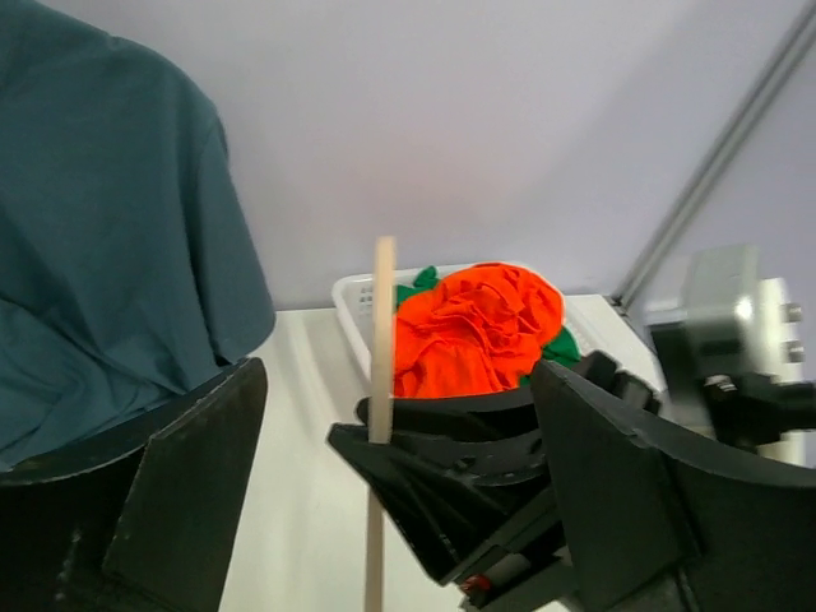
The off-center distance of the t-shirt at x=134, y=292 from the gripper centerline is 27.5 cm left.
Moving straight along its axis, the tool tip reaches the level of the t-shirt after 25.0 cm.
